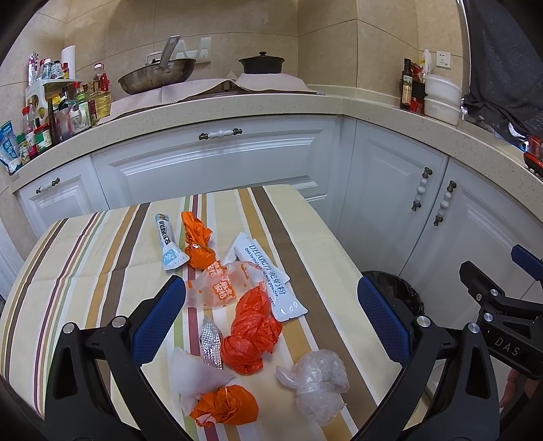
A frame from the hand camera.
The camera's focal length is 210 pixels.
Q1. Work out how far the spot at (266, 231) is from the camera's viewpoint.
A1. 0.364 meters

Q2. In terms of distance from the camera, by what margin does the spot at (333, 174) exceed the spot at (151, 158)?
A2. 0.263 meters

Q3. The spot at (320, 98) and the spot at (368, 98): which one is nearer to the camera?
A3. the spot at (320, 98)

